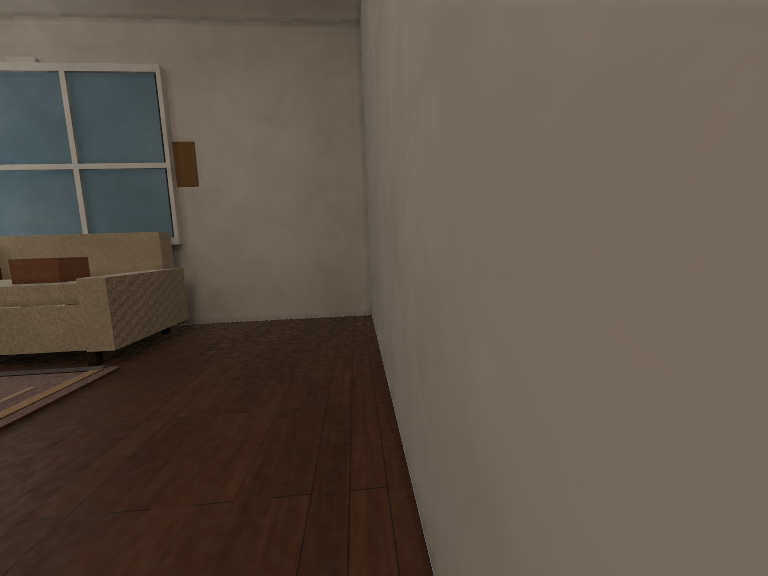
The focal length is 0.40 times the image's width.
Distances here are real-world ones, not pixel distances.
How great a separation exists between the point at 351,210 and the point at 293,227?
2.114ft

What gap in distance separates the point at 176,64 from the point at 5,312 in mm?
2608

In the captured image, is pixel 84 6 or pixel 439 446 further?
pixel 84 6

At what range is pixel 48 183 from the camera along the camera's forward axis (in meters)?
3.168

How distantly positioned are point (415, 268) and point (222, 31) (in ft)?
12.450

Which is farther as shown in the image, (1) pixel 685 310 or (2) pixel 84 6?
(2) pixel 84 6

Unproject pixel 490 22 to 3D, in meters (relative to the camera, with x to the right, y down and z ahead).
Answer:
(0.109, -0.272, 0.334)

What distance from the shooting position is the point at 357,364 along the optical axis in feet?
7.013

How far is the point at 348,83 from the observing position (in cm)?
334.6

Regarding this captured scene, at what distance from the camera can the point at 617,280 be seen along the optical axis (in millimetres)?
186

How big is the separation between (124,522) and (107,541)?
6.1 cm

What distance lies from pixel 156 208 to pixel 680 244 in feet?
13.240

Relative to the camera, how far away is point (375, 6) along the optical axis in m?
1.586

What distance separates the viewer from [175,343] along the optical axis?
9.117ft

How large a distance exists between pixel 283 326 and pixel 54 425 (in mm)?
1853

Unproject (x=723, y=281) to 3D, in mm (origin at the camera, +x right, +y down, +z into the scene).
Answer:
(138, -3, 132)

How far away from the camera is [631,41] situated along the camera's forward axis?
170 millimetres

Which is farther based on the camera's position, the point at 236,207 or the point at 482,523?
the point at 236,207

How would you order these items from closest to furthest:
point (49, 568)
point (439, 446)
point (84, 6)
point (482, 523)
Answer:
point (482, 523) → point (439, 446) → point (49, 568) → point (84, 6)

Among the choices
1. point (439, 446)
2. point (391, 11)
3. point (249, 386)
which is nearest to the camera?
point (439, 446)

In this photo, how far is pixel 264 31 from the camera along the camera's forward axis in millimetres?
3220

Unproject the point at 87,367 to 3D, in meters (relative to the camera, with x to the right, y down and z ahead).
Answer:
(-1.960, 0.525, 2.155)

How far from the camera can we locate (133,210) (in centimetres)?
326.4
